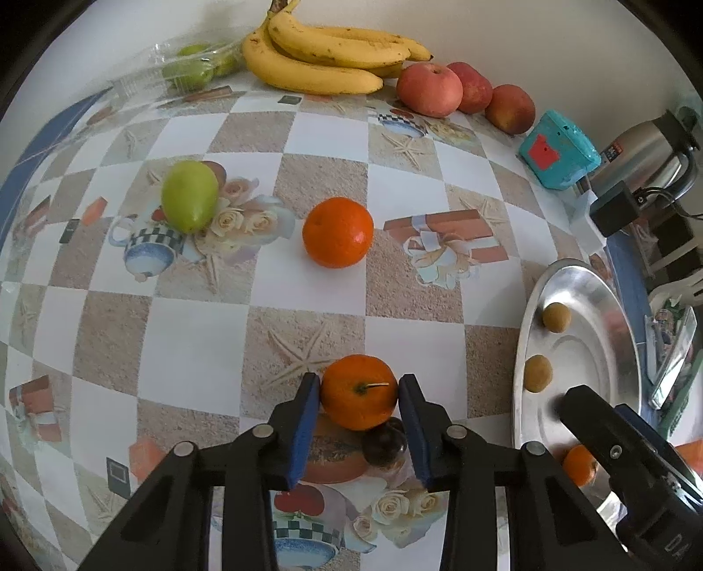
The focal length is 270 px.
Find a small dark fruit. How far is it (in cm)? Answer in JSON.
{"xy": [384, 442], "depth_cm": 11.6}
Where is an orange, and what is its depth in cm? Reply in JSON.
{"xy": [338, 229], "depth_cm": 13.1}
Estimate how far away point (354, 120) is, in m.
0.206
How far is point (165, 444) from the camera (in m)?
0.108
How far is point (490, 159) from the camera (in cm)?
23.5
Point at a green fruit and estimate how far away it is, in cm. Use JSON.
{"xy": [189, 191], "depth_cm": 12.2}
